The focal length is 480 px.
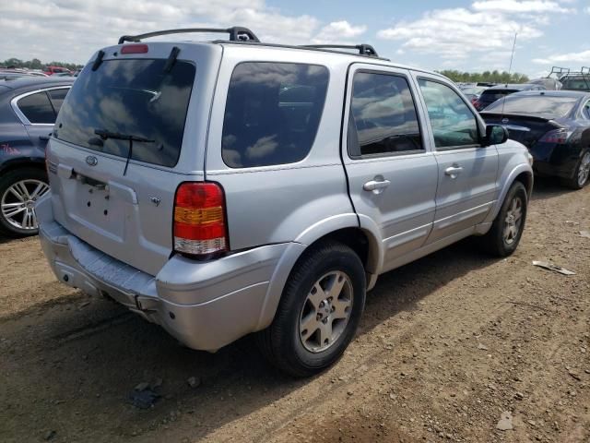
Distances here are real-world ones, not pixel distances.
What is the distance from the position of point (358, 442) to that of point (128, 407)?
129 centimetres

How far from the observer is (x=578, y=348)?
340 cm

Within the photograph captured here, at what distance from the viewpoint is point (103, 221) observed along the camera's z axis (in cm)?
271

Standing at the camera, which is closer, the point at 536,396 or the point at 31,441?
the point at 31,441

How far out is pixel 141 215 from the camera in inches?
96.0

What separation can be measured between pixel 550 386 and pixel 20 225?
5264mm

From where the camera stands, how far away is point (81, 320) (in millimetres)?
3584

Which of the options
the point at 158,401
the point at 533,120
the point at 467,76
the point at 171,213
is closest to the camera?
the point at 171,213

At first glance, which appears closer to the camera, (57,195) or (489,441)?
(489,441)

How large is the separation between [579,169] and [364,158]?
22.5ft

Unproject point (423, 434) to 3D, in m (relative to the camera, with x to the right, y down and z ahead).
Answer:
(0.69, 1.14, 2.58)

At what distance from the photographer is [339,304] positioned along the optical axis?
10.0 feet

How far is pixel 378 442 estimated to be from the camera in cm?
251

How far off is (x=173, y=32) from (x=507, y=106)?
745cm

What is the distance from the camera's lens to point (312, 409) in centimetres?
273

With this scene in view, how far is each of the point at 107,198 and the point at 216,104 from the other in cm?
86

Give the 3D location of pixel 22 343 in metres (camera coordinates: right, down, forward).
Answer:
(-1.86, 0.84, 3.28)

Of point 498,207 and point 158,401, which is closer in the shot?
point 158,401

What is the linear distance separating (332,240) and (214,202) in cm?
93

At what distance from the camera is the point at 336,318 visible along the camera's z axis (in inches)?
122

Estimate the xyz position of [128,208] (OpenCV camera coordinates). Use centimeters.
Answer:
(-87, -7, 251)

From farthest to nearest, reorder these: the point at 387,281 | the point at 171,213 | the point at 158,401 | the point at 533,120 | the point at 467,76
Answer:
1. the point at 467,76
2. the point at 533,120
3. the point at 387,281
4. the point at 158,401
5. the point at 171,213

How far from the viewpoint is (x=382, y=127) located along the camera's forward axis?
10.7 feet
